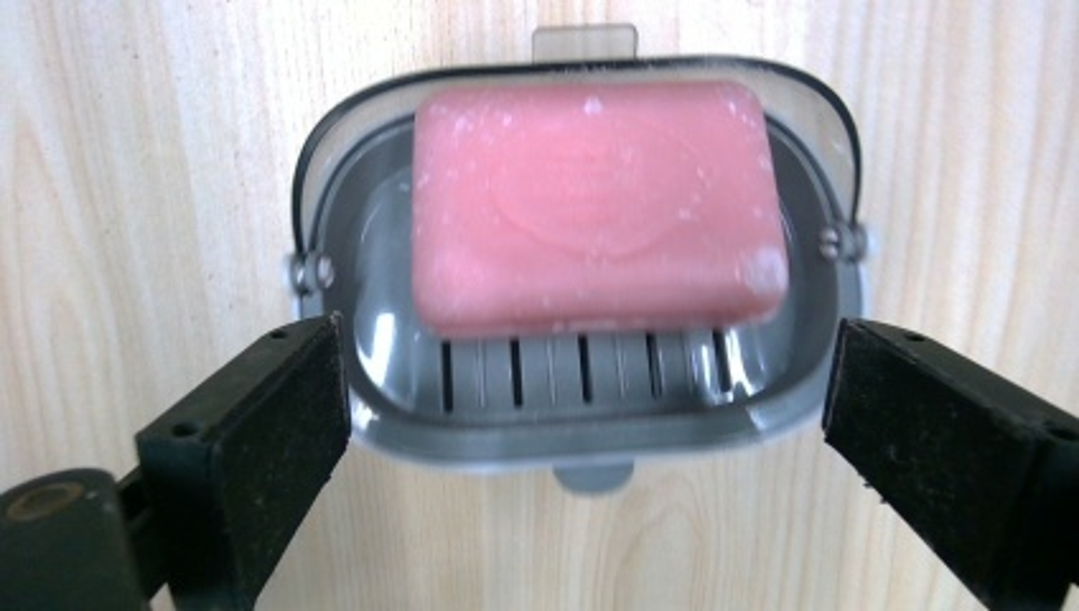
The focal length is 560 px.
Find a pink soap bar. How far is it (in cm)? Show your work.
Location: (596, 217)
Opposite edges: (413, 213), (777, 203)
Apparent size = √((777 − 413)² + (213 − 203)²) = 364 px
Physical size ≈ 7.5 cm
Distance from the camera = focal length × physical size ÷ apparent size = 560 × 7.5 ÷ 364 = 11.5 cm
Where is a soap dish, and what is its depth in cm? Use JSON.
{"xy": [573, 403], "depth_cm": 12.8}
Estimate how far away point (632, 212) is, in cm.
11.2
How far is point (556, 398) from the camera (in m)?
0.127
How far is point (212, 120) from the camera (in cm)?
15.8
